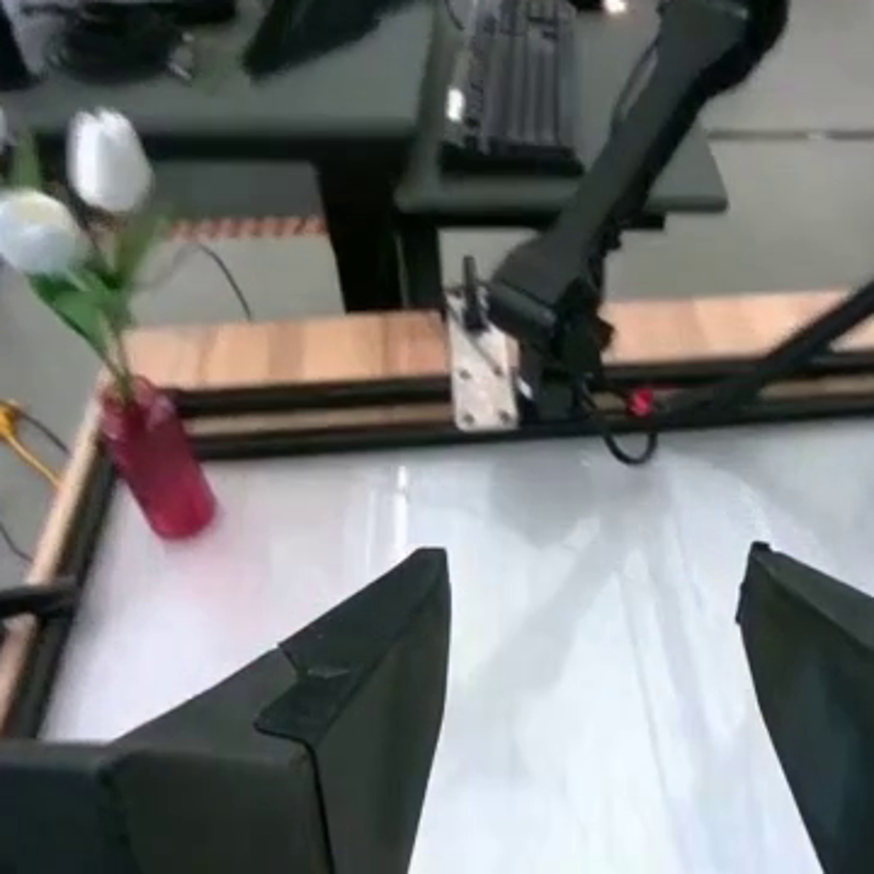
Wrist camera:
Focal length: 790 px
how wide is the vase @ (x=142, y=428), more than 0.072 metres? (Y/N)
N
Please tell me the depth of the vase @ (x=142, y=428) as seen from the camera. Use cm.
52.3
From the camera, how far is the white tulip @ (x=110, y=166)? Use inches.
14.1
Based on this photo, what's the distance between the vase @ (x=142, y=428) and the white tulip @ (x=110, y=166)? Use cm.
21.3
